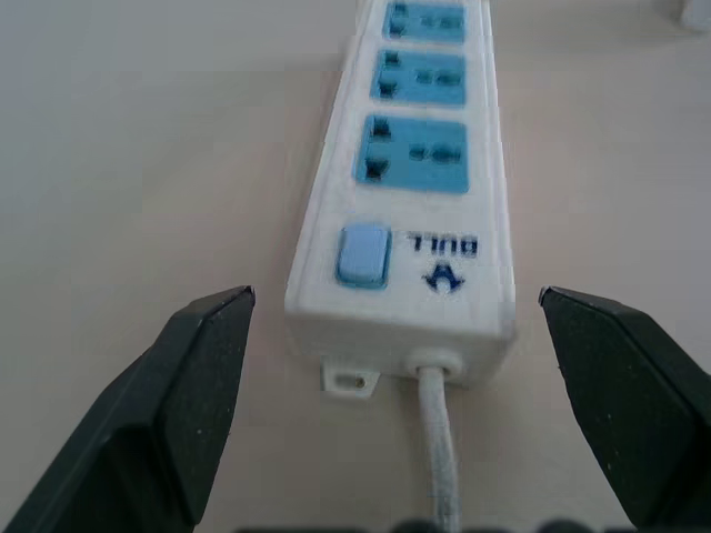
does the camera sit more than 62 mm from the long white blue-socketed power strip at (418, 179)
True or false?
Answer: true
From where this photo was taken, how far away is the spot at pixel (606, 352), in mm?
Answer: The spot at pixel (606, 352) sits about 77 mm away.
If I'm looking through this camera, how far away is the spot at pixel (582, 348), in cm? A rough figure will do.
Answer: I'd say 9 cm.
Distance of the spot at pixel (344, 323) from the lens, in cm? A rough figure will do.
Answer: It's roughly 10 cm from the lens.
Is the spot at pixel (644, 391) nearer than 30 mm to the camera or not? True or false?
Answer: false
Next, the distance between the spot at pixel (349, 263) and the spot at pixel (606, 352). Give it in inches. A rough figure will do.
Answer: Looks like 2 in.
